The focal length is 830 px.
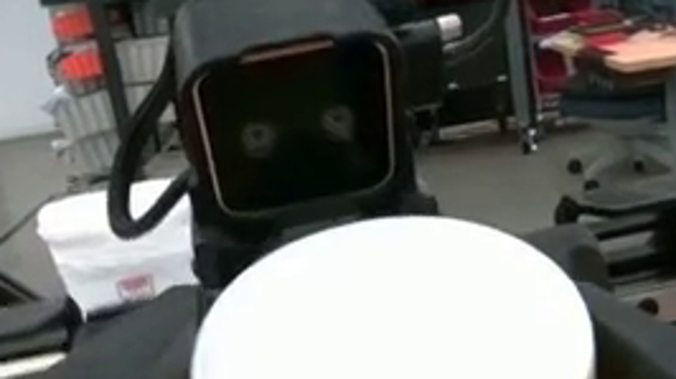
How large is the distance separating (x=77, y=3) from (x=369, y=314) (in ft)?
8.759

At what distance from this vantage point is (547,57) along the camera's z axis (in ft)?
13.051

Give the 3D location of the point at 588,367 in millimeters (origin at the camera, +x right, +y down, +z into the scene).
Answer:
(25, 18, 84)

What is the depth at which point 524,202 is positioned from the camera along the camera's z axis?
3406 millimetres

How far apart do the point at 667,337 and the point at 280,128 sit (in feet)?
0.375

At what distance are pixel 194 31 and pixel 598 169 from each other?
3620 mm

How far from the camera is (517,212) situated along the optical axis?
3.301m

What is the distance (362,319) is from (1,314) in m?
0.116

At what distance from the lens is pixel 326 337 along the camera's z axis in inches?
3.62

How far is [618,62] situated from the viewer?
2368 mm

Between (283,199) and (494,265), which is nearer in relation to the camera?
(494,265)

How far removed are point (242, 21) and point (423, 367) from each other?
11.7cm

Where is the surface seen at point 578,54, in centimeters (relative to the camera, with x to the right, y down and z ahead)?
(77.2, -43.7, 269.0)

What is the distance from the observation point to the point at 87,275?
2.249m

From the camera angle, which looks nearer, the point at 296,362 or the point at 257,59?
the point at 296,362

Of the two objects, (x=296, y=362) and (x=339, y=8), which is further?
(x=339, y=8)

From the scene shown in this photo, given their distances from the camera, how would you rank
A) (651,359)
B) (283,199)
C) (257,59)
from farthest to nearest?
(283,199) → (257,59) → (651,359)

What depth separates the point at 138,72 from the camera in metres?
2.631

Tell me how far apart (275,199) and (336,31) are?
0.046 metres

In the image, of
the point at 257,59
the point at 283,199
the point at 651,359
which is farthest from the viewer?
the point at 283,199

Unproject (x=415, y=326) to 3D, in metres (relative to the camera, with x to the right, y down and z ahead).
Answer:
(0.008, 0.015, 0.091)

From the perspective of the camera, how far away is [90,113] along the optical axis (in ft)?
8.452

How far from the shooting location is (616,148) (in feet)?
12.722
